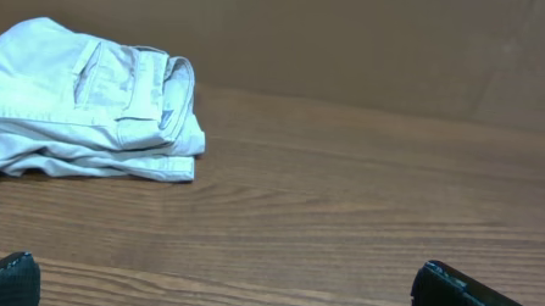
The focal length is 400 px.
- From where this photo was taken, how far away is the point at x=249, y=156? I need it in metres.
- 0.455 metres from the camera.
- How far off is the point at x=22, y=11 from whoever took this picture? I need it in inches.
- I'd estimate 20.6 inches.
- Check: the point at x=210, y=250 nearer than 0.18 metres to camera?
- no
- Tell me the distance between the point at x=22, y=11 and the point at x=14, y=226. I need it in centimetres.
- Around 37.8 centimetres, point to point.
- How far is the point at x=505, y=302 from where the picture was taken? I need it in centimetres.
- I'd estimate 7.6 centimetres.
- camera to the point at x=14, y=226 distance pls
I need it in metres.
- Around 0.297 metres.
